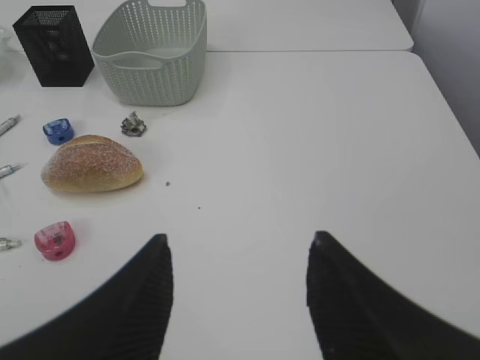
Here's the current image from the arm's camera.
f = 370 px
Find: distance between gripper tips and the pink sharpener at pixel (54,240).
[A] 216 mm
[B] 345 mm
B
Left/right offset of the bread at pixel (92,164) with respect to the end effector?
[A] 161 mm left
[B] 161 mm right
A
In the direction the gripper is pointing, how far off is the bread at pixel (92,164)?
[A] 289 mm
[B] 195 mm
A
